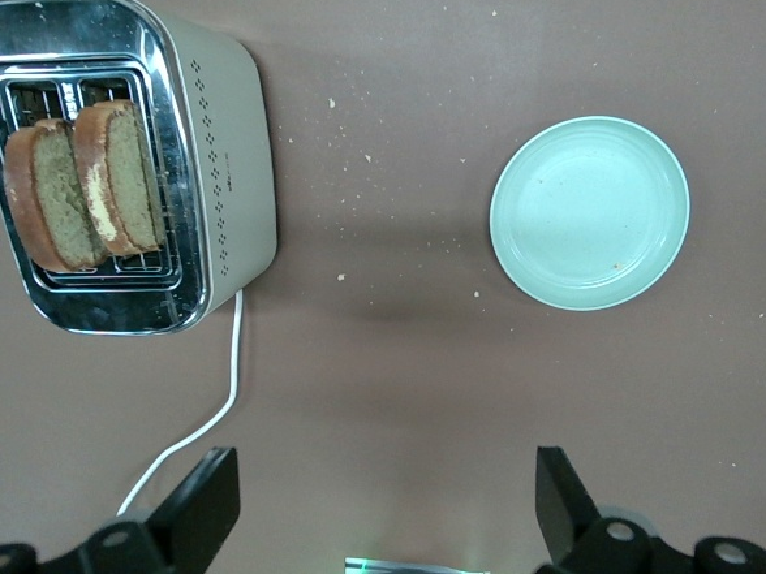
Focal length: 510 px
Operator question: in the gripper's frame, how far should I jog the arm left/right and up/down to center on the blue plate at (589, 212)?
It's 7.2in right and 3.4in up.
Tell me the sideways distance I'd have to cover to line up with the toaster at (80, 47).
It's 8.7in left.
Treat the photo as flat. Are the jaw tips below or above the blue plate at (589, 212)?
The jaw tips appear below the blue plate at (589, 212) in the photo.
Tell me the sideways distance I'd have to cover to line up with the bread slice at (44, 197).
It's 9.3in left.
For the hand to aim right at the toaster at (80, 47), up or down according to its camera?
Up, in its own frame.
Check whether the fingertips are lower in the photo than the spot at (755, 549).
No.
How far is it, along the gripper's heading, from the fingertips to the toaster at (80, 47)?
Around 7.5in to go.
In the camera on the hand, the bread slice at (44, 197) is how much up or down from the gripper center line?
Just 3.7in up.
